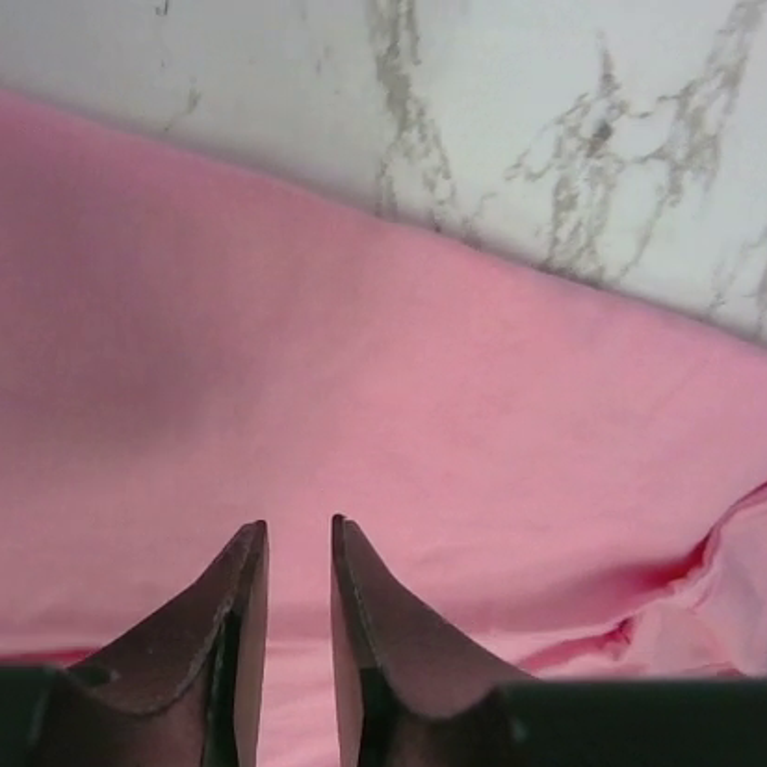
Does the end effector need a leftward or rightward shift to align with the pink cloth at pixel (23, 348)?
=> Left.
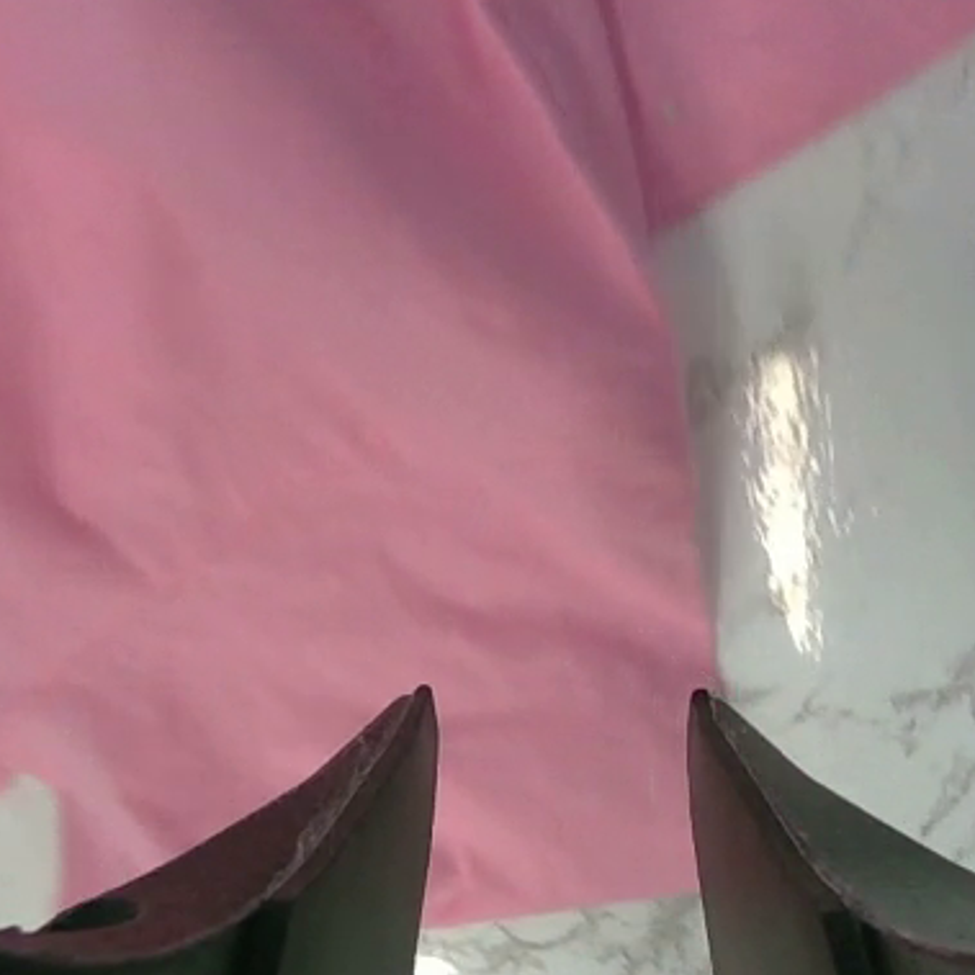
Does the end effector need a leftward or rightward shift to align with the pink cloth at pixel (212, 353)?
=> Left.
